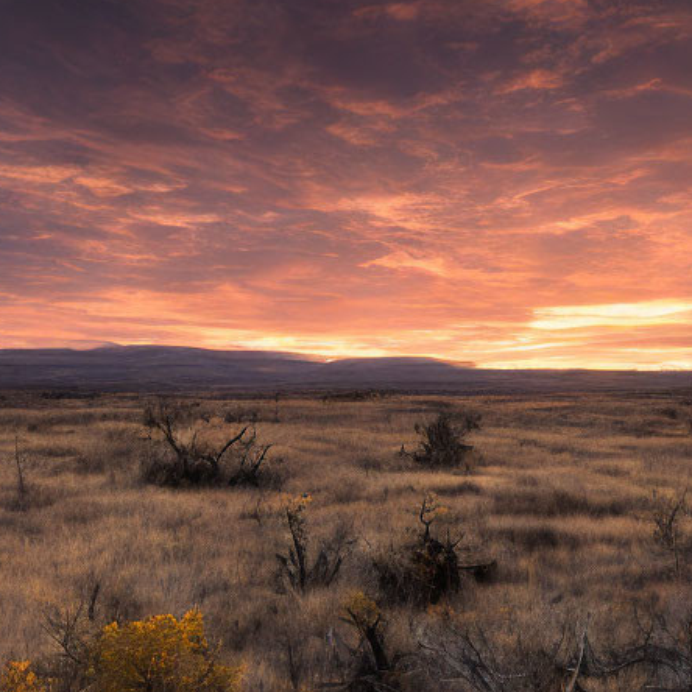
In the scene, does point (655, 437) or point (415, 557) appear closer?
point (415, 557)

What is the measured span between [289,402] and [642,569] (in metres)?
36.5

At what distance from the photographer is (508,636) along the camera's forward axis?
238 inches

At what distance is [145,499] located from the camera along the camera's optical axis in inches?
496

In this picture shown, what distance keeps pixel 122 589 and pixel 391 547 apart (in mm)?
3658

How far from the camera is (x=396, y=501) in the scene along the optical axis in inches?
505

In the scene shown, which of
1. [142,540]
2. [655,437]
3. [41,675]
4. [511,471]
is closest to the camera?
[41,675]

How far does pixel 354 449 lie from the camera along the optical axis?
20.9 metres

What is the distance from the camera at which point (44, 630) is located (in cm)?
589

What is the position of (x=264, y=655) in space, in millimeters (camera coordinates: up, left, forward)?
(-3063, 801, 5601)

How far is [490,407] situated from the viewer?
148ft

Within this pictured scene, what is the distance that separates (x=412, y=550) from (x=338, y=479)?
7.30m

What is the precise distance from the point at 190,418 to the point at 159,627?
2338cm

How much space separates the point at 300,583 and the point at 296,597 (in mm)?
477

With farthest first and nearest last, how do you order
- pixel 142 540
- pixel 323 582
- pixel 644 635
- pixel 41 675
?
1. pixel 142 540
2. pixel 323 582
3. pixel 644 635
4. pixel 41 675

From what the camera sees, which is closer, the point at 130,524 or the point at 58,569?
the point at 58,569

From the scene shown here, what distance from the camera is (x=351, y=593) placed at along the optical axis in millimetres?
7040

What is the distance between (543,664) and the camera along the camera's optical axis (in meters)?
5.26

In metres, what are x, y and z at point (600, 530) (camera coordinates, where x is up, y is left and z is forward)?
(-3.27, -4.41, 10.17)

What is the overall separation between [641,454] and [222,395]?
63595 mm

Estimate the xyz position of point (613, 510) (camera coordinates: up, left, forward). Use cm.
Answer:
(-348, -552, 1215)

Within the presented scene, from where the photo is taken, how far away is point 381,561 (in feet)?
26.1

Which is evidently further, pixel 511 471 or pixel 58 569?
pixel 511 471
